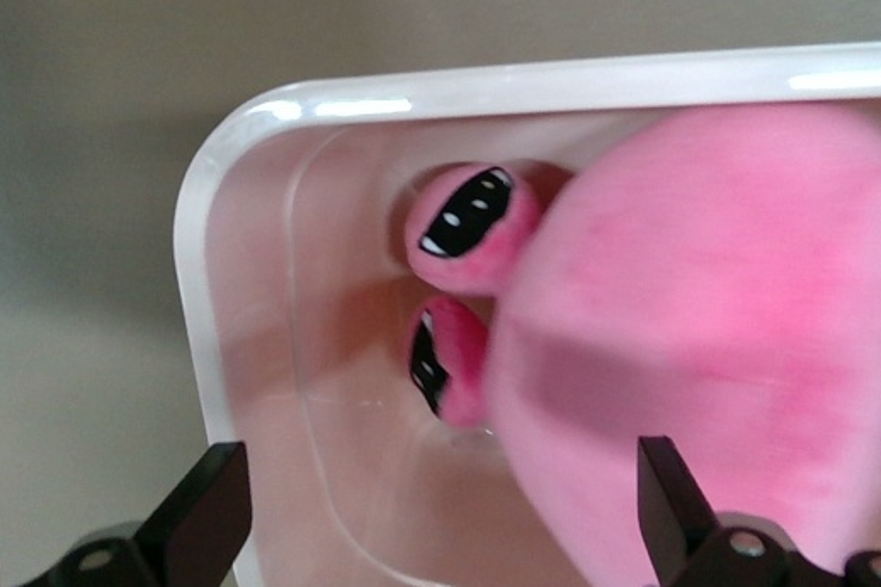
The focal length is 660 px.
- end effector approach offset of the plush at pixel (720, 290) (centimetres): 4.1
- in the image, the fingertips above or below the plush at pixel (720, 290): below
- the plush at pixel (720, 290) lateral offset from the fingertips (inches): right: 3.2
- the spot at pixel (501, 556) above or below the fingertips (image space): below
